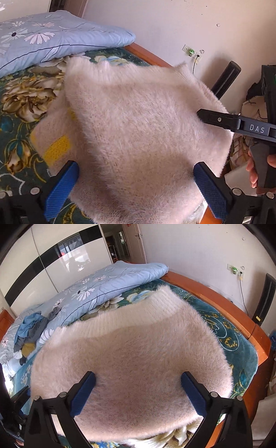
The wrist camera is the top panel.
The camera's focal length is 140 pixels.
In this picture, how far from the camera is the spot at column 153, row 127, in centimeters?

It's about 11 cm away.

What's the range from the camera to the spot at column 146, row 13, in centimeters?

Somewhere near 156 cm.

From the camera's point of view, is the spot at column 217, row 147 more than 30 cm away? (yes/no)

No

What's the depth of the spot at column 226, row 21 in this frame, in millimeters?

The depth is 1063 mm.

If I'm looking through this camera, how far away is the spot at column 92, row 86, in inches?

The depth is 5 in.

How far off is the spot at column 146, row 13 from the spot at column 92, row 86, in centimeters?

roughly 198 cm

